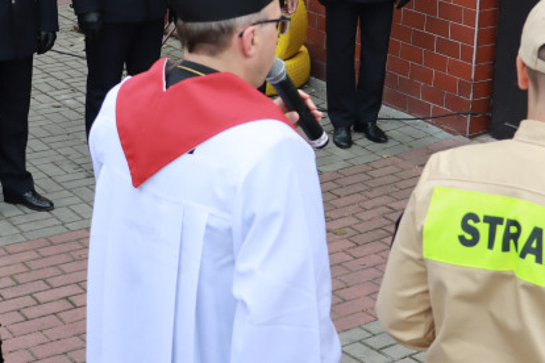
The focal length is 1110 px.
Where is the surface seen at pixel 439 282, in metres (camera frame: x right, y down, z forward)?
(0.33, 0.20, 2.22)

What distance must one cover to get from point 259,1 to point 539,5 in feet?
1.86

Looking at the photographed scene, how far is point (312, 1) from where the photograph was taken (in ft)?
27.0

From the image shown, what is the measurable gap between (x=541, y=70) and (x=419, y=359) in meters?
2.67

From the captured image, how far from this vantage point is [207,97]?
223 centimetres

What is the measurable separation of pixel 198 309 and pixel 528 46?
2.82 ft

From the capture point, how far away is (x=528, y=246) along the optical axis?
2.09 m

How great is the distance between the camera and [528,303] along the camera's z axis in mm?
2112

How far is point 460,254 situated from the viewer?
217cm

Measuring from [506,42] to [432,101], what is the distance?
2.29 feet

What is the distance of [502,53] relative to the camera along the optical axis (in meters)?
7.00

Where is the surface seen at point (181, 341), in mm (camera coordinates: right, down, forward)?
(-189, 330, 2358)

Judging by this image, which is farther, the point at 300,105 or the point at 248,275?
the point at 300,105

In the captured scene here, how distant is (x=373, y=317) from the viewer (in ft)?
16.2

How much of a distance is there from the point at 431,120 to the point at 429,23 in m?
0.65

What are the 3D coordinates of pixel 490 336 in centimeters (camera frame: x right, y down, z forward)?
(43, 30, 220)

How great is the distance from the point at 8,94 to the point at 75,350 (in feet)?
6.20

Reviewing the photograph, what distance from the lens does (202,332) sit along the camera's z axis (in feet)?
7.74

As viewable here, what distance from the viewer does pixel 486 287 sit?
2.16 metres
